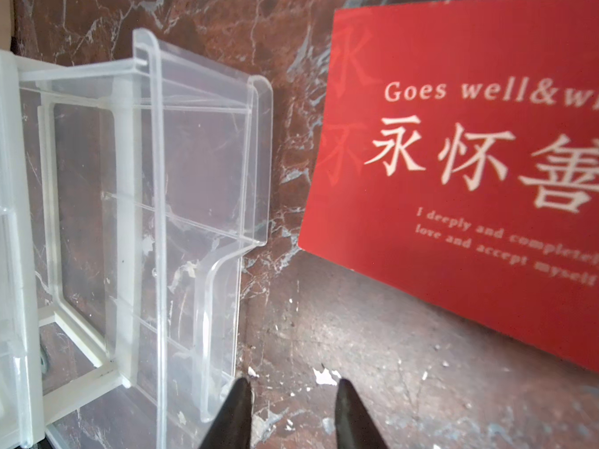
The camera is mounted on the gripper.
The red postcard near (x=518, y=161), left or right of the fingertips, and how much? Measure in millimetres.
right: 71 millimetres
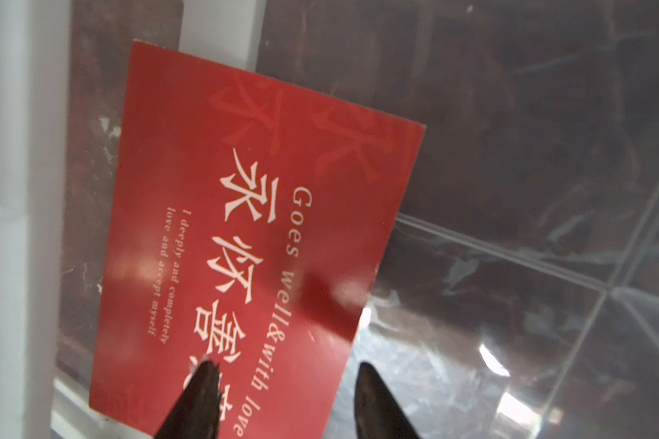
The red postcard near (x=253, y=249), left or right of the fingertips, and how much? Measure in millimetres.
left: 10 millimetres
